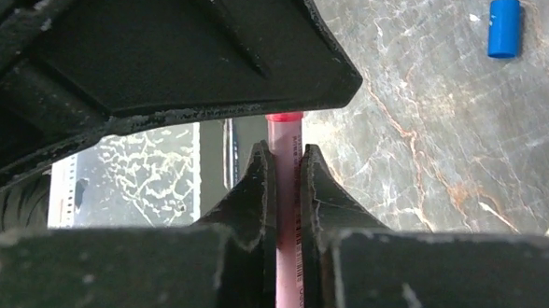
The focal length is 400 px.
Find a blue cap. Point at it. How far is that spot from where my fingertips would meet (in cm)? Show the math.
Where the fingertips would meet: at (292, 152), depth ≈ 15.0 cm
Blue cap: at (506, 7), depth ≈ 21.7 cm
Ahead = object depth − fingertip depth = 21.7 − 15.0 = 6.7 cm
Right of the fingertips ≈ 11.5 cm
Down from the fingertips ≈ -7.1 cm
Straight-line distance = √(ahead² + right² + down²) = √(6.7² + 11.5² + (-7.1)²) = 15.1 cm
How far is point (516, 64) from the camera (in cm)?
22.2
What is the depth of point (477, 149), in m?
0.230
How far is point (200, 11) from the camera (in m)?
0.095
